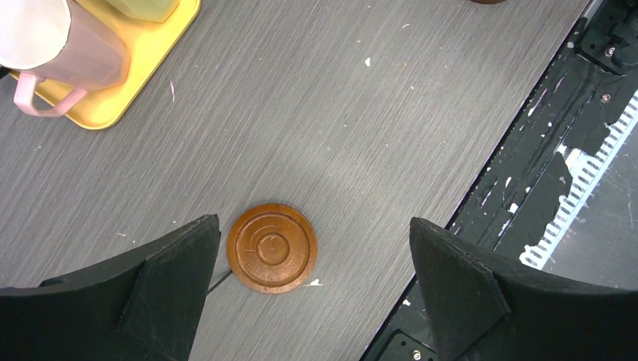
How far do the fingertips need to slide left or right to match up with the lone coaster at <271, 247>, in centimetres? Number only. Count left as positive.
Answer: 5.4
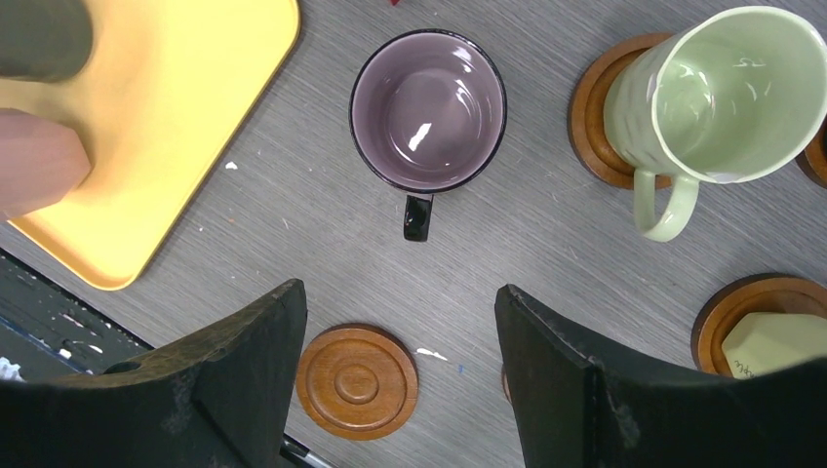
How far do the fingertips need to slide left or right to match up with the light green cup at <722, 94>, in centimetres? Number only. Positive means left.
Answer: -21.5
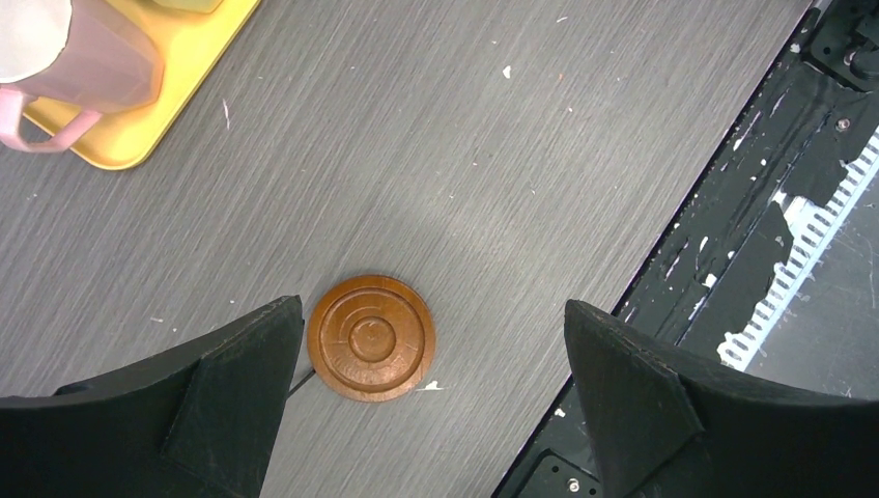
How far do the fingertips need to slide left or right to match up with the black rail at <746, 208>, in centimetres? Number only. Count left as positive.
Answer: -27.6
